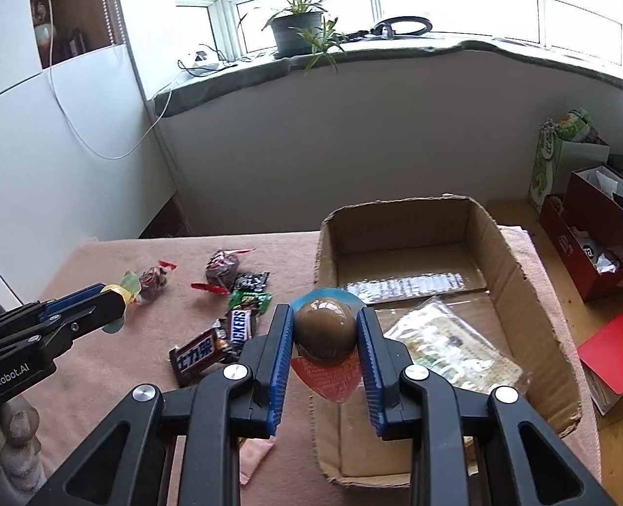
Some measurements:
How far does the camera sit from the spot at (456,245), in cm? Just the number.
32.5
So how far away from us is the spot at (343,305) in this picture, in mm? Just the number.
117
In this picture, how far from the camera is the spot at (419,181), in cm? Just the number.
77.9
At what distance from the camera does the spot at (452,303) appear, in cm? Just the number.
27.0
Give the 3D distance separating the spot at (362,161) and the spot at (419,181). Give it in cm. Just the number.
16.9
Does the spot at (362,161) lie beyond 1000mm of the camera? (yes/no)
No
